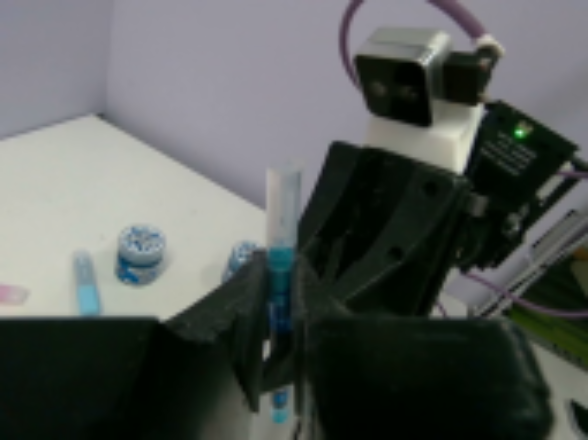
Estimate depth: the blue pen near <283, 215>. About 12.0 cm.
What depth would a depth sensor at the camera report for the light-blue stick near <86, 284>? That's 49.3 cm.
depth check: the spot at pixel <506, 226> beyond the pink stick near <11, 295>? no
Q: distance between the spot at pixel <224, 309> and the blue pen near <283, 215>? Looks like 4.2 cm.
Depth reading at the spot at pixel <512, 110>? Looks like 21.2 cm.
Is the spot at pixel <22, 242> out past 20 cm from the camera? yes
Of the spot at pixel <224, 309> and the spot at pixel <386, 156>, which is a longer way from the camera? The spot at pixel <386, 156> is deeper.
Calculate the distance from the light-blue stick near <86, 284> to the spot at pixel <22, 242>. 12.7 cm
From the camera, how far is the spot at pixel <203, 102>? 77.6 cm or so.
